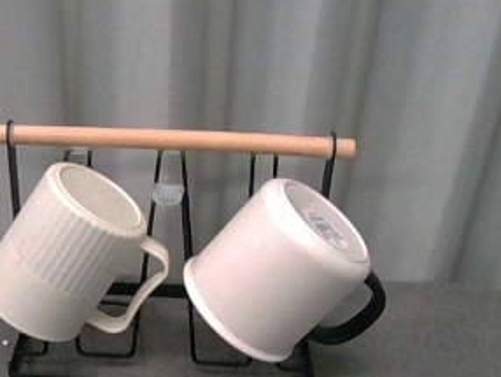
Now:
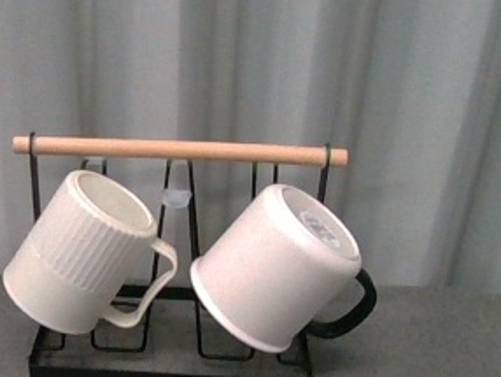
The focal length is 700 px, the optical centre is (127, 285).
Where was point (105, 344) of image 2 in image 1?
[92, 349]
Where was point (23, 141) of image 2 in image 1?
[0, 130]
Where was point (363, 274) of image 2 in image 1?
[372, 277]
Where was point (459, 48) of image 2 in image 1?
[474, 27]
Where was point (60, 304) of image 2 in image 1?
[41, 309]
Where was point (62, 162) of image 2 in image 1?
[43, 152]
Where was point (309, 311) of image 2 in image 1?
[312, 317]
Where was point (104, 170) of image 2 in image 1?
[89, 161]
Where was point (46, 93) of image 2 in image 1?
[26, 76]
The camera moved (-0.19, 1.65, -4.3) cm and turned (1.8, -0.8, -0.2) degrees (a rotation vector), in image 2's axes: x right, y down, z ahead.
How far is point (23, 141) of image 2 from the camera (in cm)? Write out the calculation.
Match in image 1: (0, 130)
Lens distortion: small
With the camera's turn undone = (0, 130) rotated by (-1.8, 0.8, 0.2) degrees = (11, 153)
Disparity in x = 11 - 23 = -12 px
Pixels from centre = 11 - 127 = -116 px
Depth = (focal length * move right - pixels from centre * move ahead) / disparity = (700 * (-0.19) - (-116) * (-4.3)) / (-12) = (-133 - 498.8) / (-12) = -631.8 / (-12) = 52.6 cm
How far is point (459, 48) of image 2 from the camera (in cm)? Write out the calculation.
Match in image 1: (474, 27)
Lens distortion: small
With the camera's turn undone = (474, 27) rotated by (-1.8, 0.8, 0.2) degrees = (483, 51)
Disparity in x = 483 - 459 = 24 px
Pixels from centre = 483 - 127 = 356 px
Depth = (focal length * move right - pixels from centre * move ahead) / disparity = (700 * (-0.19) - 356 * (-4.3)) / 24 = (-133 - (-1530.8)) / 24 = 1397.8 / 24 = 58.2 cm
